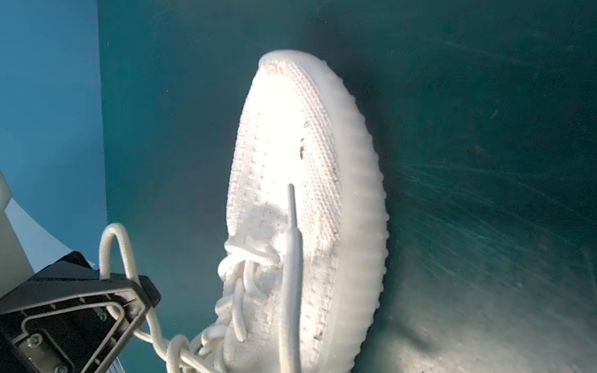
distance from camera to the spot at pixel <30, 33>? 577 millimeters
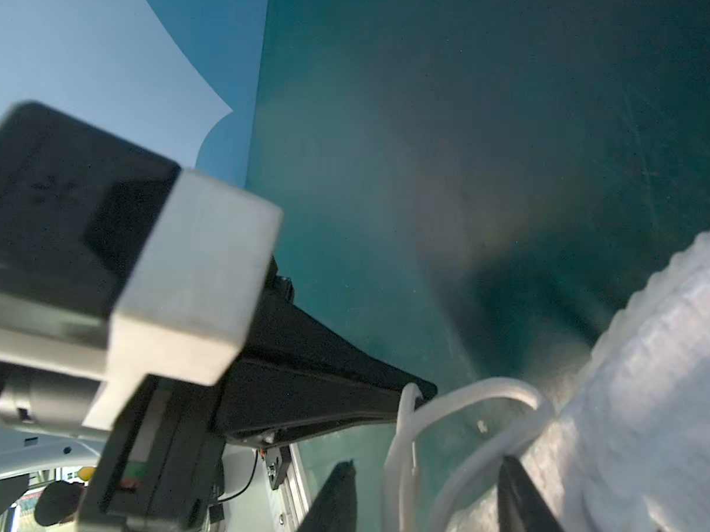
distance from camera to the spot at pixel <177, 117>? 603 millimeters
